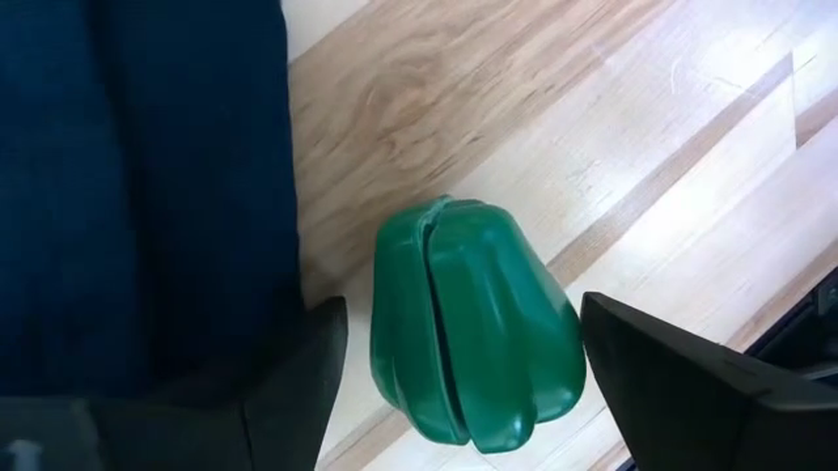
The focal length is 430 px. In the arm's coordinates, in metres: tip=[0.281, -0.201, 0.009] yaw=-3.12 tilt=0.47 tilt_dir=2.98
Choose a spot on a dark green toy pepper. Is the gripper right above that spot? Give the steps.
Dark green toy pepper: at (474, 332)
Spot straight below the gripper: (462, 313)
Gap right in the image ≈ -0.007 m (measured parallel to the ground, though from here the point appears right of the landing spot)
Gap up in the image ≈ 0.008 m (measured parallel to the ground, though from here the point appears below the landing spot)
Image right, in the arm's axes = (cos(yaw), sin(yaw)) = (cos(-3.12), sin(-3.12)) = (-1.000, -0.022)
Image up, in the arm's axes = (-sin(yaw), cos(yaw)) = (0.022, -1.000)
Move = gap right × image right + gap up × image up = -0.007 × (-1.000, -0.022) + 0.008 × (0.022, -1.000) = (0.007, -0.008) m
New position = tip + move = (0.281, -0.201) + (0.007, -0.008) = (0.288, -0.209) m
Distance to move = √(0.007² + (-0.008)²) = 0.011 m
Lined up (within 0.02 m)? 0.011 < 0.02, so yes
